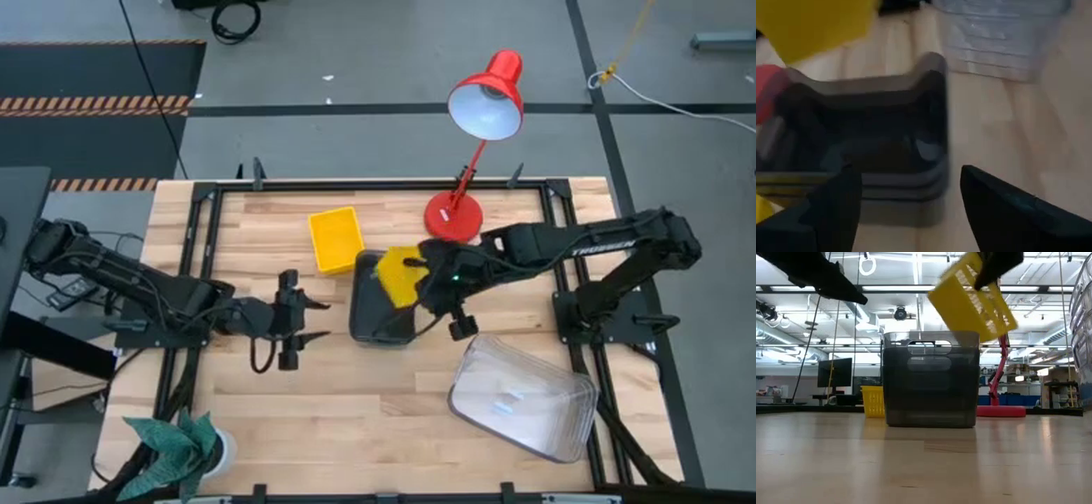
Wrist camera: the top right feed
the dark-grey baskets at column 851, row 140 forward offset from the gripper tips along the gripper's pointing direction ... 9.4 inches
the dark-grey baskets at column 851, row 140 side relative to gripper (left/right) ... left
